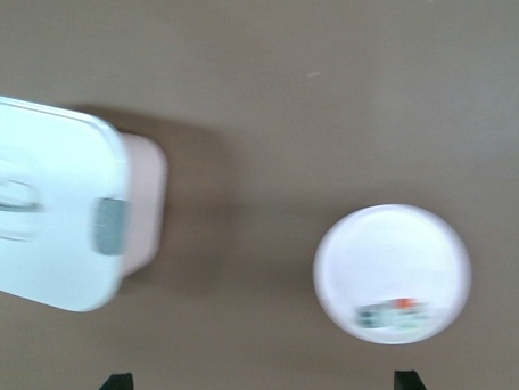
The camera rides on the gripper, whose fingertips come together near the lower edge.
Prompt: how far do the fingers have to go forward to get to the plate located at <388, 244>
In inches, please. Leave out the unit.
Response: 16.0

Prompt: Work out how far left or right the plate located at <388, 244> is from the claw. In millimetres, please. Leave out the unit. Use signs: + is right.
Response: 137

